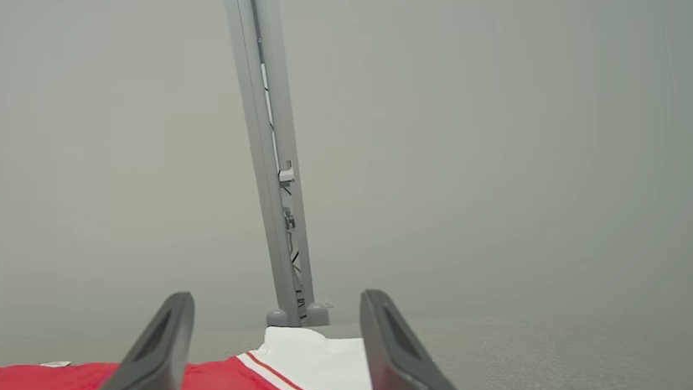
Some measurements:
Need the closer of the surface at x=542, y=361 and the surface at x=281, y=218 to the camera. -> the surface at x=542, y=361
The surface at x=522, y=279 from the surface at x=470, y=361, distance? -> 38.8 cm
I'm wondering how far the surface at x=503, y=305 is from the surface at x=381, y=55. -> 44.4 cm
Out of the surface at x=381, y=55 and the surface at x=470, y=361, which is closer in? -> the surface at x=470, y=361
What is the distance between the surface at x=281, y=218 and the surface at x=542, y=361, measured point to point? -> 42.7 cm
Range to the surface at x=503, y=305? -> 72.0 cm
